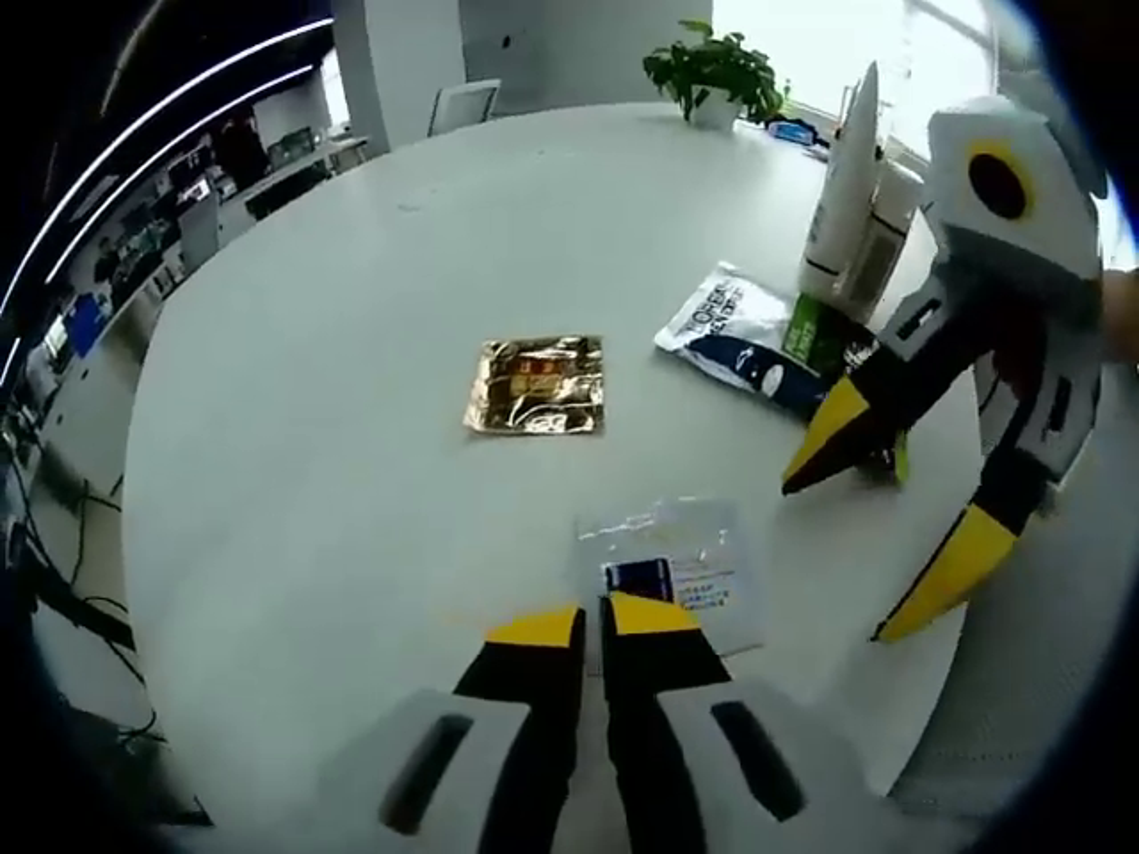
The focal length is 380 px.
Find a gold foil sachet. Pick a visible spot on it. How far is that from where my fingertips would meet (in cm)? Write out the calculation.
Where the fingertips would meet: at (570, 570), depth ≈ 12.4 cm
Gold foil sachet: at (536, 386), depth ≈ 18.1 cm
Forward = object depth - fingertip depth = 18.1 - 12.4 = 5.7 cm
Right of the fingertips ≈ -1.7 cm
Down from the fingertips ≈ -6.9 cm
Total distance = √(forward² + right² + down²) = √(5.7² + (-1.7)² + (-6.9)²) = 9.1 cm
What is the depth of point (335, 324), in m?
0.225
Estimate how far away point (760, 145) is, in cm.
62.4
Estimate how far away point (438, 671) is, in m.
0.106
